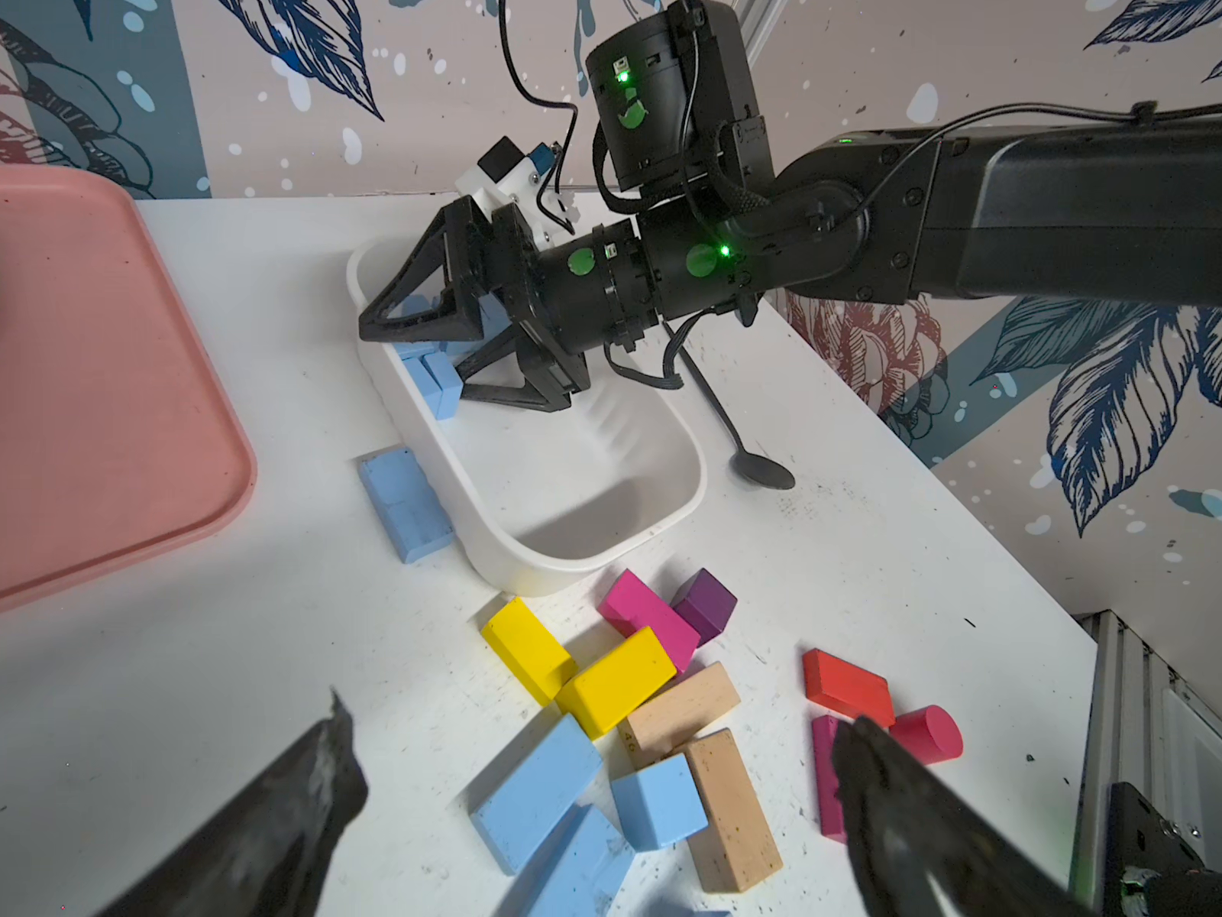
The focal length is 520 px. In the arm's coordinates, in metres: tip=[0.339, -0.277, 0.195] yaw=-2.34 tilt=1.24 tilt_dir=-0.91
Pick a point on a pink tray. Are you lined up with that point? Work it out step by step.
Pink tray: at (66, 456)
Going straight down, the gripper lands at: (424, 856)
Offset right in the image: about -0.200 m
Offset up in the image: about 0.136 m
Image right, in the arm's axes = (cos(yaw), sin(yaw)) = (cos(-2.34), sin(-2.34)) = (-0.696, -0.718)
Image up, in the arm's axes = (-sin(yaw), cos(yaw)) = (0.718, -0.696)
Move = offset right * image right + offset up * image up = -0.200 * (-0.696, -0.718) + 0.136 * (0.718, -0.696) = (0.237, 0.049) m
Goal = tip + move = (0.339, -0.277) + (0.237, 0.049) = (0.576, -0.228) m
Distance to move = sqrt(0.237^2 + 0.049^2) = 0.242 m
Lined up (within 0.02 m)? 0.242 >= 0.02, so no
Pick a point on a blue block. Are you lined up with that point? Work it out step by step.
Blue block: at (519, 816)
Going straight down, the gripper lands at: (424, 856)
Offset right in the image: about 0.036 m
Offset up in the image: about 0.014 m
Image right, in the arm's axes = (cos(yaw), sin(yaw)) = (cos(-2.34), sin(-2.34)) = (-0.696, -0.718)
Image up, in the arm's axes = (-sin(yaw), cos(yaw)) = (0.718, -0.696)
Move = offset right * image right + offset up * image up = 0.036 * (-0.696, -0.718) + 0.014 * (0.718, -0.696) = (-0.015, -0.036) m
Goal = tip + move = (0.339, -0.277) + (-0.015, -0.036) = (0.324, -0.313) m
Distance to move = sqrt((-0.015)^2 + (-0.036)^2) = 0.039 m
Lined up (within 0.02 m)? 0.039 >= 0.02, so no
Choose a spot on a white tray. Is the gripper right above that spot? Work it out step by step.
White tray: at (560, 488)
Going straight down, the gripper lands at: (424, 856)
Offset right in the image: about 0.050 m
Offset up in the image: about 0.193 m
Image right, in the arm's axes = (cos(yaw), sin(yaw)) = (cos(-2.34), sin(-2.34)) = (-0.696, -0.718)
Image up, in the arm's axes = (-sin(yaw), cos(yaw)) = (0.718, -0.696)
Move = offset right * image right + offset up * image up = 0.050 * (-0.696, -0.718) + 0.193 * (0.718, -0.696) = (0.104, -0.170) m
Goal = tip + move = (0.339, -0.277) + (0.104, -0.170) = (0.443, -0.447) m
Distance to move = sqrt(0.104^2 + (-0.170)^2) = 0.199 m
Lined up (within 0.02 m)? 0.199 >= 0.02, so no
